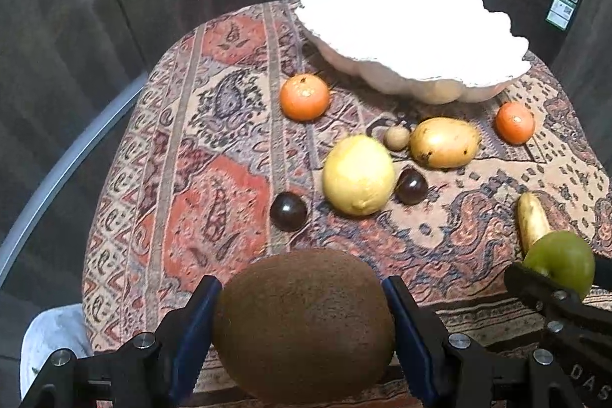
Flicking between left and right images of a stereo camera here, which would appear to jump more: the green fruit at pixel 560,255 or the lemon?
The green fruit.
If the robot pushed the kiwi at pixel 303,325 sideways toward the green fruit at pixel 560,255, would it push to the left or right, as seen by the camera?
Right.
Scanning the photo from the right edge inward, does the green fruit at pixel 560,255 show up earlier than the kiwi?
Yes.
